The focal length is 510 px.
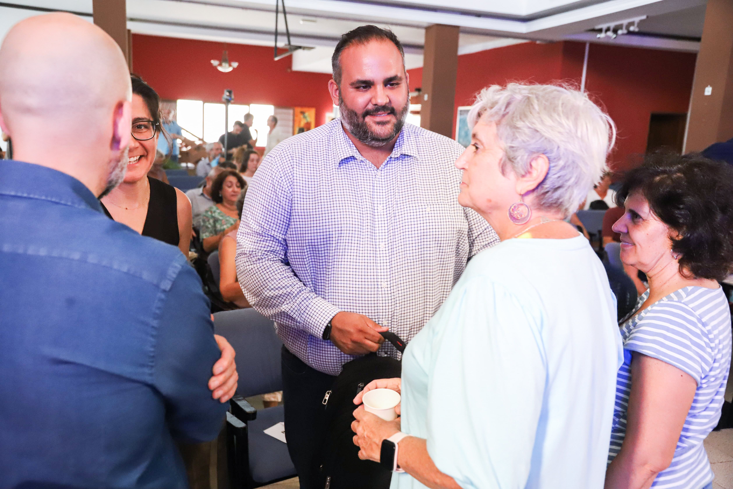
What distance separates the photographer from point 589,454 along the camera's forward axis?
97 cm

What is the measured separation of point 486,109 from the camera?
103 cm

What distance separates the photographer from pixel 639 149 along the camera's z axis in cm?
977

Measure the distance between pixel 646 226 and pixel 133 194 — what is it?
5.14 ft

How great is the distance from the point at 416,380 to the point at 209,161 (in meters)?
8.39

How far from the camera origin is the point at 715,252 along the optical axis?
47.2 inches

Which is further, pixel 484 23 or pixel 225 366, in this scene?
pixel 484 23

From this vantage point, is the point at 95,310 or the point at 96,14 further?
the point at 96,14

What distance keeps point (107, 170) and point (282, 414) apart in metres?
1.77

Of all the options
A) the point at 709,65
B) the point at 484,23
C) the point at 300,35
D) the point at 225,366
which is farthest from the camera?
the point at 300,35

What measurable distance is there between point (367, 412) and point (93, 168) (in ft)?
2.42

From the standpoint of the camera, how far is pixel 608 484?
1.16 m

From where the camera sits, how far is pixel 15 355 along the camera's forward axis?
702 mm

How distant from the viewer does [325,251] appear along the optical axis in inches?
66.9

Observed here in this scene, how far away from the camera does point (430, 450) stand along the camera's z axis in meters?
0.87

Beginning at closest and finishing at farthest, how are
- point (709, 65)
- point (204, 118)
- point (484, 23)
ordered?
point (709, 65), point (484, 23), point (204, 118)

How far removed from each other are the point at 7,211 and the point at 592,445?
1.06 metres

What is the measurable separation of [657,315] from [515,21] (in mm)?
8240

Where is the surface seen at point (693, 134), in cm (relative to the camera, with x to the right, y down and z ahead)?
(389, -131, 609)

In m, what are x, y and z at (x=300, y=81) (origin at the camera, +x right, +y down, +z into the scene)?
(-1.91, -4.77, 14.94)

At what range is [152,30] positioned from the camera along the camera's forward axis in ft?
34.2

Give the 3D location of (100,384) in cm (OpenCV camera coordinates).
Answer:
(-38, 20, 73)

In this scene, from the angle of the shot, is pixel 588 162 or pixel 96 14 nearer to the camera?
pixel 588 162
